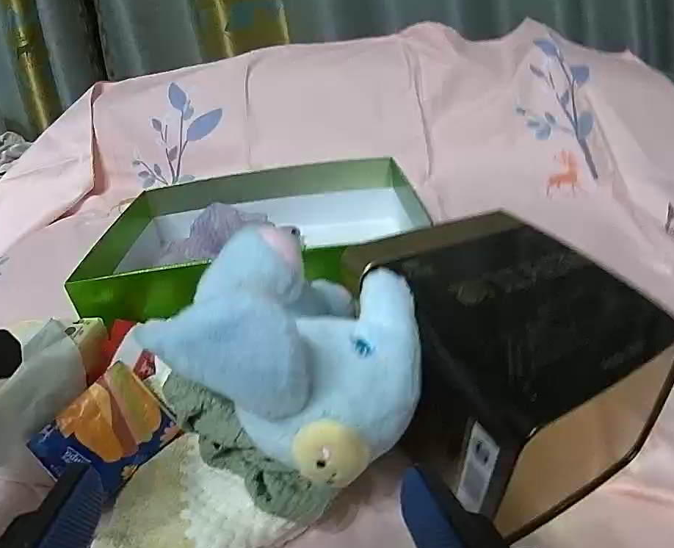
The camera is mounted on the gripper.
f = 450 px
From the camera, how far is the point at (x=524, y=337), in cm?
16.0 cm

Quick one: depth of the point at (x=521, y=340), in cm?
15.9 cm

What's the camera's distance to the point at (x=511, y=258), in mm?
214 mm

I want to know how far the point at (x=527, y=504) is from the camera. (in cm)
15.2 cm

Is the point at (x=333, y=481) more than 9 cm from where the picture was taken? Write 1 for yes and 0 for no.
1

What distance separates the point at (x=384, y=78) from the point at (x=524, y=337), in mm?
532 mm

